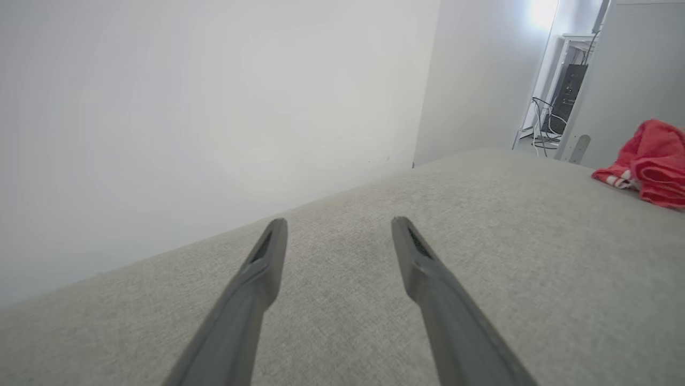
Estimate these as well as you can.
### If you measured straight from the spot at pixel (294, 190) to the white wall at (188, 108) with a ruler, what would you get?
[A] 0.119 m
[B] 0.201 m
B

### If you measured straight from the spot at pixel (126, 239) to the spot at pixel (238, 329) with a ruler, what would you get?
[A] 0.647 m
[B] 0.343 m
B

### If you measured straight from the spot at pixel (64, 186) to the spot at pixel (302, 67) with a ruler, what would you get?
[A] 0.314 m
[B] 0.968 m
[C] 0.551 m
A

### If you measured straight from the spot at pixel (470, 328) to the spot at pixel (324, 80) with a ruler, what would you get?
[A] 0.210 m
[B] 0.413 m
B

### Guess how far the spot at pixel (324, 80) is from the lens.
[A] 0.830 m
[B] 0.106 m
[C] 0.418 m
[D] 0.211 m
C

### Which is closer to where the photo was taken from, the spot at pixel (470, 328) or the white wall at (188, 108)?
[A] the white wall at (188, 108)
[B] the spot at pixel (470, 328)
B

